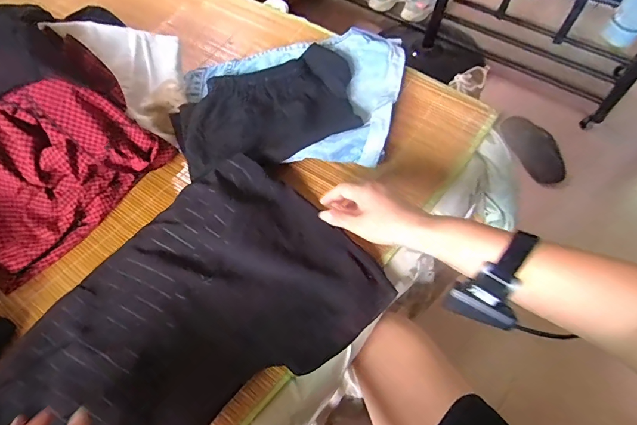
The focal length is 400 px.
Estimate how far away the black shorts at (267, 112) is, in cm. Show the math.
Edges: (176, 138), (351, 79)
Actual span across the view ≈ 28.4 cm
Apparent span = √((351 − 176)² + (138 − 79)²) = 185 px
Depth = focal length × actual span / apparent span = 400 × 28.4 / 185 = 61.4 cm
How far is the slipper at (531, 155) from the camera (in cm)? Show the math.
Edges: (509, 116), (560, 183)
Actual span across the view ≈ 26.2 cm
Apparent span = √((560 − 509)² + (183 − 116)²) = 84 px
Depth = focal length × actual span / apparent span = 400 × 26.2 / 84 = 124.8 cm
